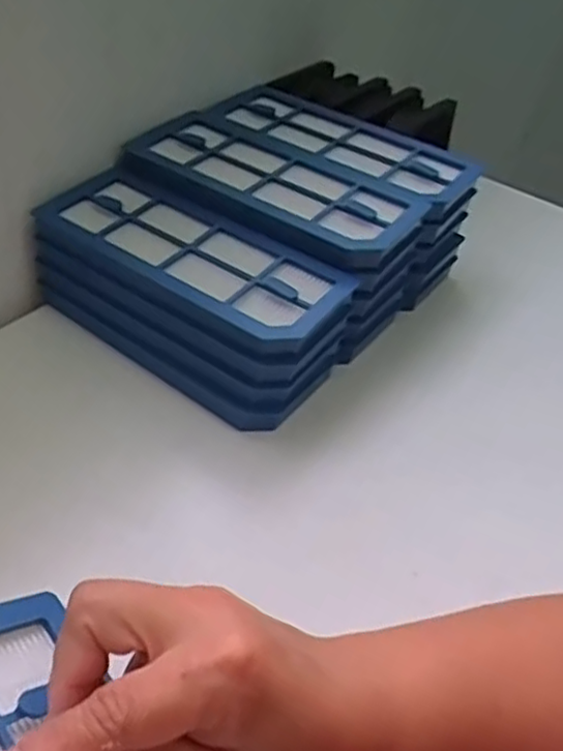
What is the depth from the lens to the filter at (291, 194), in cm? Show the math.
Edge pixels: (146, 132), (414, 249)
Real size across the view ≈ 20.9 cm
Size in pixels = √((414 - 146)² + (249 - 132)²) = 292 px
Focal length ≈ 690 px
Depth = focal length · real size / size in pixels = 690 · 20.9 / 292 = 49.4 cm
